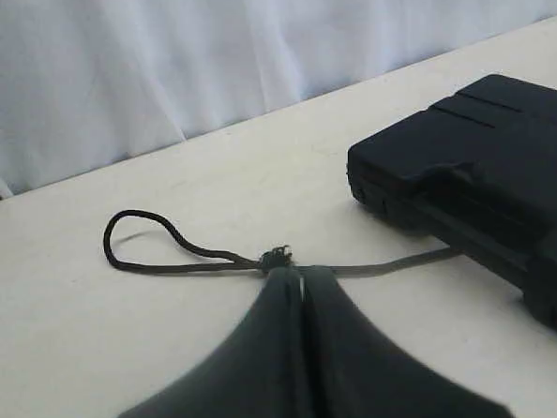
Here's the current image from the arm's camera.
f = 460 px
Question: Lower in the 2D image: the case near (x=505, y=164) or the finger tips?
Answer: the finger tips

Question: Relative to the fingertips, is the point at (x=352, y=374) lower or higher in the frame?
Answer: lower

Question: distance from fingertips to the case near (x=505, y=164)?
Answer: 30 centimetres

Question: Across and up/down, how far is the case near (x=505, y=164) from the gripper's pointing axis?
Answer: 16 centimetres to the right; 3 centimetres down

